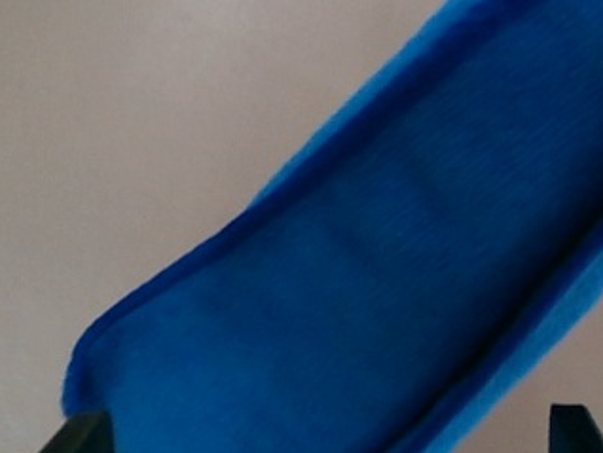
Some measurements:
Question: For this image, determine the depth of the spot at (x=429, y=427). Measure in mm. Use a full sentence.
Answer: From the lens, the spot at (x=429, y=427) is about 160 millimeters away.

Question: How much distance separates the camera from the spot at (x=490, y=78) (mm)? Use a full sentence.
Answer: The spot at (x=490, y=78) appears at a camera distance of 118 millimeters.

Question: What's the distance from my viewpoint to the spot at (x=59, y=61) (mm)? Use a full sentence.
Answer: The distance between the lens and the spot at (x=59, y=61) is 641 millimeters.

Question: So how far away from us is the spot at (x=581, y=285) in this picture (mm)? Use a full sentence.
Answer: The distance from the camera to the spot at (x=581, y=285) comes out to 131 millimeters.

Question: How far away does the spot at (x=427, y=10) sit from the point where this was shot (mm)? Use a full sentence.
Answer: The picture puts the spot at (x=427, y=10) at a depth of 897 millimeters.

Question: Of the spot at (x=556, y=48) and the spot at (x=217, y=270), which sits deeper in the scene? Use a full sentence.
Answer: Of the spot at (x=556, y=48) and the spot at (x=217, y=270), the camera is farther from the spot at (x=217, y=270).

